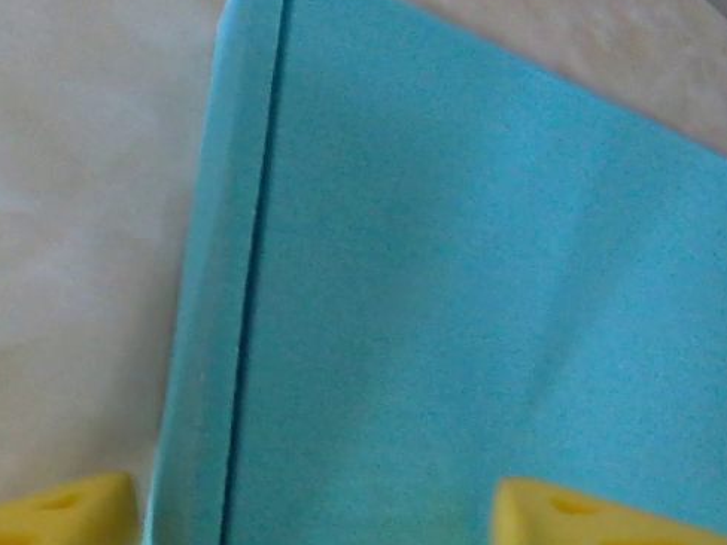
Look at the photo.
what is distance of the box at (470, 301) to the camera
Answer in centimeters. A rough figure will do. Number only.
13

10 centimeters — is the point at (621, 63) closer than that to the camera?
no

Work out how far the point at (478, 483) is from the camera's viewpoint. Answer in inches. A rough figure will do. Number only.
5

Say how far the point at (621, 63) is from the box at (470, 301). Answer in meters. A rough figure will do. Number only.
0.11

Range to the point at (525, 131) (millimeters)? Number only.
151

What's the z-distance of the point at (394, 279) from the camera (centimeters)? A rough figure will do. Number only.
12

